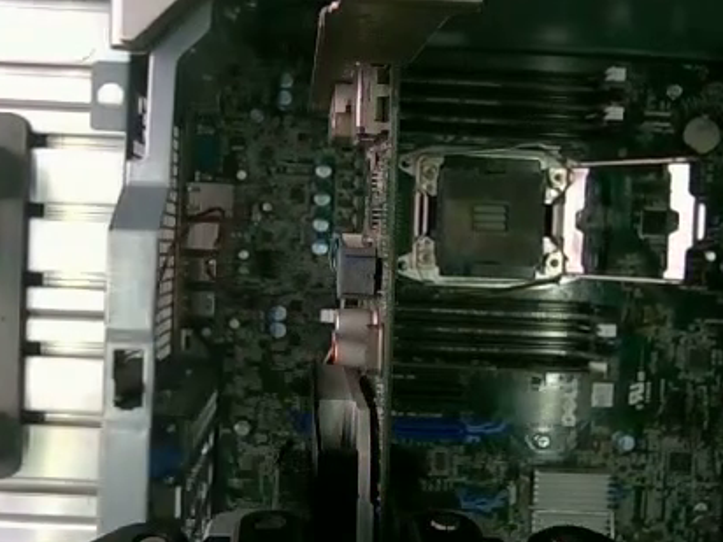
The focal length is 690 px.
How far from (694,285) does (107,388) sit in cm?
31.2

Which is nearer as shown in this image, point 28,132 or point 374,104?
point 374,104

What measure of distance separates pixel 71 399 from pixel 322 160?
19.7 centimetres

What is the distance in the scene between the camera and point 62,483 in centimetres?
38.6

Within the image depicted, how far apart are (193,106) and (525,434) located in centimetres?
25.2

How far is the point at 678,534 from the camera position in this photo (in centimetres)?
39.5

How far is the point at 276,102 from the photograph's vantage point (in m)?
0.370

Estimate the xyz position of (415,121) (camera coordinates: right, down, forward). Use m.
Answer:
(0.028, -0.081, 0.376)

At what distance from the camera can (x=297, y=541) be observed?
0.101 meters

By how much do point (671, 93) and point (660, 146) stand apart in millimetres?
29

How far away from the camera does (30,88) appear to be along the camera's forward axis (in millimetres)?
380

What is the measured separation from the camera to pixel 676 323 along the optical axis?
1.285ft

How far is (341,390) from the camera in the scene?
14.6 centimetres

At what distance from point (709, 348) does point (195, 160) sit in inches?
11.76

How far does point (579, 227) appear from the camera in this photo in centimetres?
37.4

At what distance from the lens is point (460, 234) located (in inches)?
14.92

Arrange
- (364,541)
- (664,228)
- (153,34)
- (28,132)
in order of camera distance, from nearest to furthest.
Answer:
1. (364,541)
2. (153,34)
3. (664,228)
4. (28,132)

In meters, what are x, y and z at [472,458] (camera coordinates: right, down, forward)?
(0.060, 0.103, 0.385)

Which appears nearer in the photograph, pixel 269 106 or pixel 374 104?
pixel 374 104

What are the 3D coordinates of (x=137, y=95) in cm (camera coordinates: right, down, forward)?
(-7.8, -6.1, 23.5)

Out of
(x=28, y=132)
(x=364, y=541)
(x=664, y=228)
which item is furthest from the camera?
(x=28, y=132)

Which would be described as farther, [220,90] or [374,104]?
[220,90]

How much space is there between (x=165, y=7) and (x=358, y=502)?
6.78 inches
